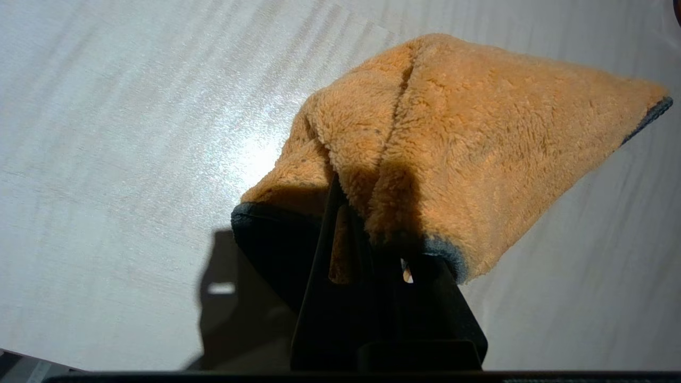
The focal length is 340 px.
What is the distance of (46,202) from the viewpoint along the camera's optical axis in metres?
0.150

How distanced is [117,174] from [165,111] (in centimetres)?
3.6

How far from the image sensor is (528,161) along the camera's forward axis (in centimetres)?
14.6

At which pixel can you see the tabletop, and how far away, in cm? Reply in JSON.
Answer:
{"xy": [106, 132], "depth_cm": 15.6}

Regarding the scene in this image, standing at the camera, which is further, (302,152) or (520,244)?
(520,244)

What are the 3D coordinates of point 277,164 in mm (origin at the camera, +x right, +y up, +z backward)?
(-28, 12, -150)

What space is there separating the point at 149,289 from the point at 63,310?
0.036 m

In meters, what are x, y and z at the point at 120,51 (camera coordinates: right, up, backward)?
(-0.103, 0.065, -0.158)

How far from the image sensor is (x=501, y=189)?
0.458ft

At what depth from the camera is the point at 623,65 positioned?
0.211 metres

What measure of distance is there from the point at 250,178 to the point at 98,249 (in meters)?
0.074

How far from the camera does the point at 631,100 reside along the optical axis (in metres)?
0.162

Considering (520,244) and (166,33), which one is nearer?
(166,33)

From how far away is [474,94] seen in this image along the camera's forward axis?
5.46 inches

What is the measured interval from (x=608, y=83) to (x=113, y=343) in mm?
262

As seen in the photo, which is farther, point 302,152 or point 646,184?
point 646,184

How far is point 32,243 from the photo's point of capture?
0.487 ft

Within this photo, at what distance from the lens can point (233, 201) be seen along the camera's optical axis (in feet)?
0.541

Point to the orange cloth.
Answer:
(468,132)
